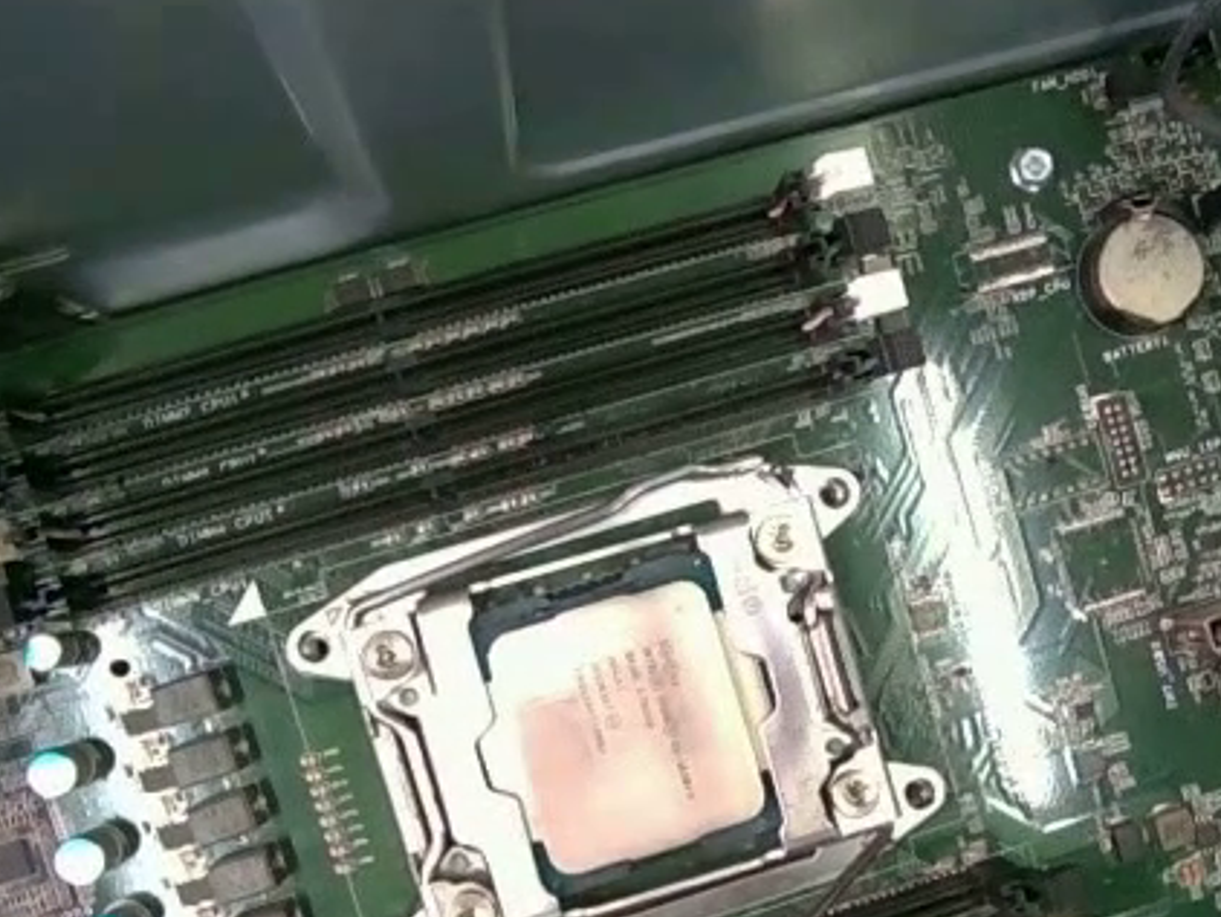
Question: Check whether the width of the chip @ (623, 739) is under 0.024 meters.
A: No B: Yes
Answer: A

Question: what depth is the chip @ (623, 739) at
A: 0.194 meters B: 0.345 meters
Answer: A

